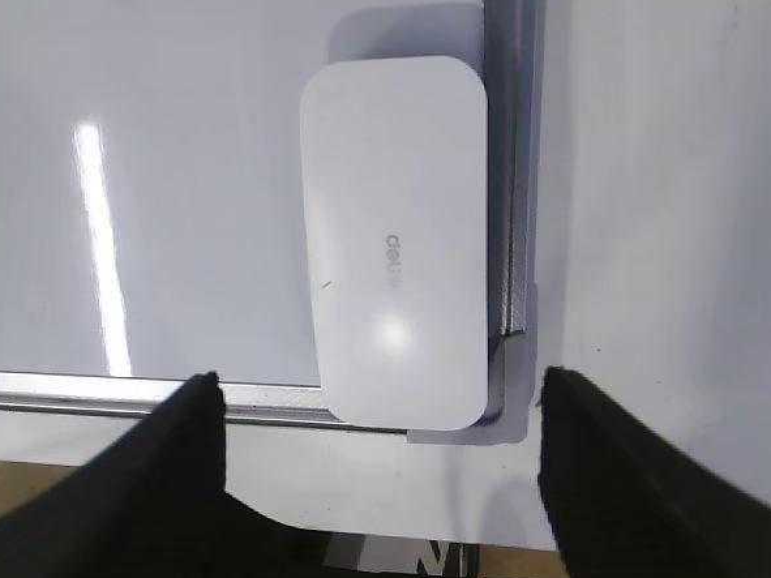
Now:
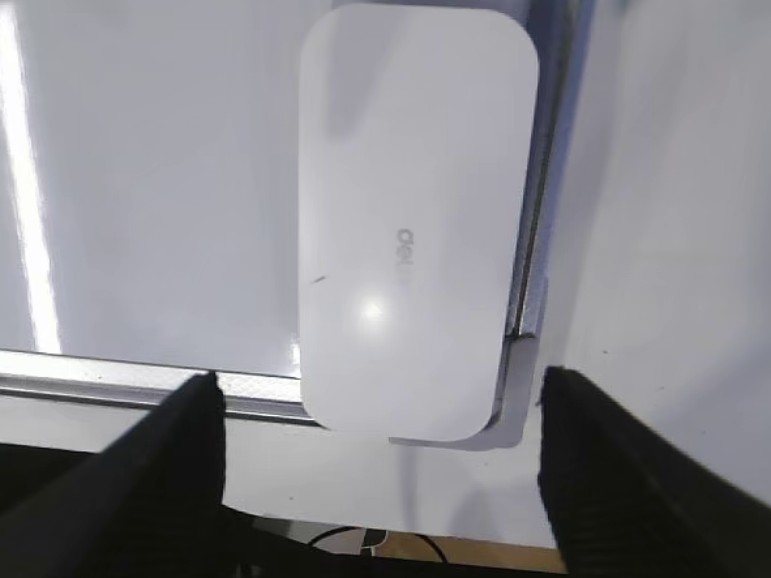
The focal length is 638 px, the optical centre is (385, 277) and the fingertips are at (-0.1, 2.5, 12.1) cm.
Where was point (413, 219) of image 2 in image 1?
[397, 227]
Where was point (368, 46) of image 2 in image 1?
[350, 92]
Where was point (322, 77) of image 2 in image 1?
[316, 120]
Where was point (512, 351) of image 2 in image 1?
[505, 348]
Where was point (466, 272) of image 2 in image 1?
[446, 268]
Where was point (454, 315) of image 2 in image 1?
[441, 307]
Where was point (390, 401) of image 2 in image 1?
[396, 391]
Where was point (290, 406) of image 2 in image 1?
[318, 413]
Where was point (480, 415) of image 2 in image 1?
[476, 401]
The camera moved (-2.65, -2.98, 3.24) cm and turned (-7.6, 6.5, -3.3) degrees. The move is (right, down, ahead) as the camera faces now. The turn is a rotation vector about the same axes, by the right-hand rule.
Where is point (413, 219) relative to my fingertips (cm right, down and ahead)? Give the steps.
Match in image 1: (397, 227)
Lens distortion: small
With the camera's turn undone = (397, 227) rotated by (7.6, -6.5, 3.3) degrees = (329, 139)
Parallax in x = 329 - 413 = -84 px
Pixels from centre = 329 - 385 = -56 px
Depth = (focal length * move right - pixels from centre * move ahead) / parallax = (638 * (-2.65) - (-56) * 3.24) / (-84) = (-1690.7 - (-181.44)) / (-84) = -1509.26 / (-84) = 18.0 cm
Right of the camera = (x - centre x) * depth / focal length = (413 - 385) * 18.0 / 638 = 0.8 cm
Down from the camera = (y - centre y) * depth / focal length = (219 - 277) * 18.0 / 638 = -1.6 cm
From the fingertips = (right, down, depth) - fingertips = (0.8, -1.6, 18.0) - (-0.1, 2.5, 12.1) = (0.9, -4.1, 5.9) cm
Between the fingers? no
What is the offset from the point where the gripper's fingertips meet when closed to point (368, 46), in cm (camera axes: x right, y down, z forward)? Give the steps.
Match in image 1: (350, 92)
Lens distortion: small
With the camera's turn undone = (350, 92) rotated by (7.6, -6.5, 3.3) degrees = (287, -11)
Parallax in x = 287 - 368 = -81 px
Pixels from centre = 287 - 385 = -98 px
Depth = (focal length * move right - pixels from centre * move ahead) / parallax = (638 * (-2.65) - (-98) * 3.24) / (-81) = (-1690.7 - (-317.52)) / (-81) = -1373.18 / (-81) = 17.0 cm
Right of the camera = (x - centre x) * depth / focal length = (368 - 385) * 17.0 / 638 = -0.5 cm
Down from the camera = (y - centre y) * depth / focal length = (46 - 277) * 17.0 / 638 = -6.2 cm
From the fingertips = (right, down, depth) - fingertips = (-0.5, -6.2, 17.0) - (-0.1, 2.5, 12.1) = (-0.4, -8.7, 4.9) cm
Between the fingers? no
